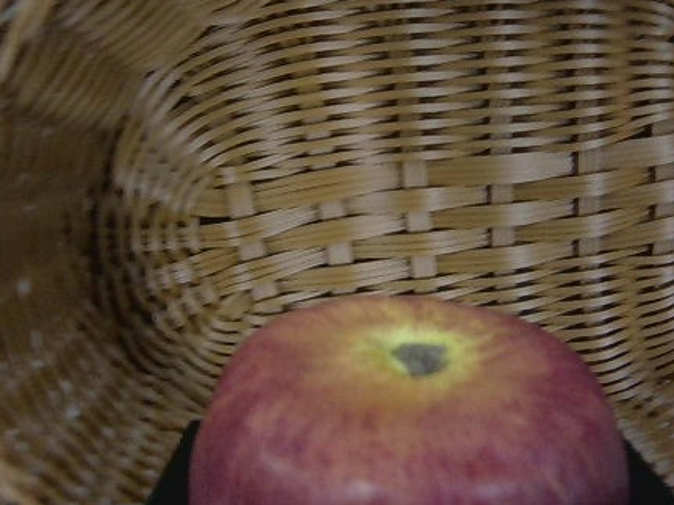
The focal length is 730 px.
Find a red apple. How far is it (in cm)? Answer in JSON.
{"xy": [377, 426], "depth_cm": 10.1}
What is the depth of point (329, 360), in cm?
11.6
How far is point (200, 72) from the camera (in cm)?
24.7
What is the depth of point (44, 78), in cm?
20.0
